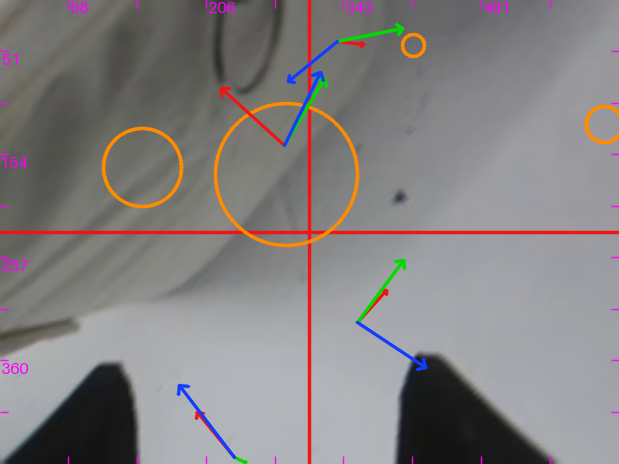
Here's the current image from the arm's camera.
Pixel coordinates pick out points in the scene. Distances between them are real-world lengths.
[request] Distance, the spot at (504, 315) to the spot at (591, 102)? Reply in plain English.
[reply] I get 0.064 metres.
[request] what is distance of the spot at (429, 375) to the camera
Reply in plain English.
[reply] Around 0.111 metres.
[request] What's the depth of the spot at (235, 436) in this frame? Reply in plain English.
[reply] Estimated at 0.253 metres.
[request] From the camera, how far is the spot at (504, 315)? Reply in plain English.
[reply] The spot at (504, 315) sits about 0.232 metres away.
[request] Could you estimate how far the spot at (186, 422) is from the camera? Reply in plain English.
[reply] Its depth is about 0.257 metres.
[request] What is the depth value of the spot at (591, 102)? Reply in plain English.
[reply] 0.226 metres or so.
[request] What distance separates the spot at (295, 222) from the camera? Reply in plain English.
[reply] Maybe 0.247 metres.
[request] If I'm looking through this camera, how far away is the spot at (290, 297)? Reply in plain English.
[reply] Roughly 0.248 metres.
